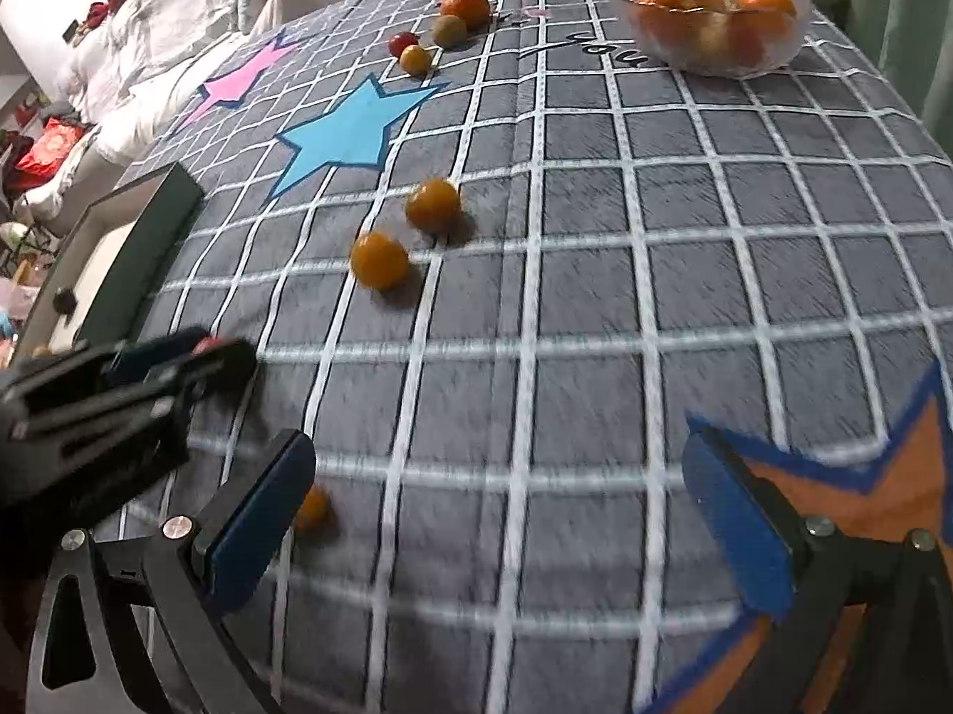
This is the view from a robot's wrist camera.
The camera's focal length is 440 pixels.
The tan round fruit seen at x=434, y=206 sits 16.7 centimeters from the camera.
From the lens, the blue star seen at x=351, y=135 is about 24.4 centimeters away.
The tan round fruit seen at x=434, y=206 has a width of 2.2 centimeters.
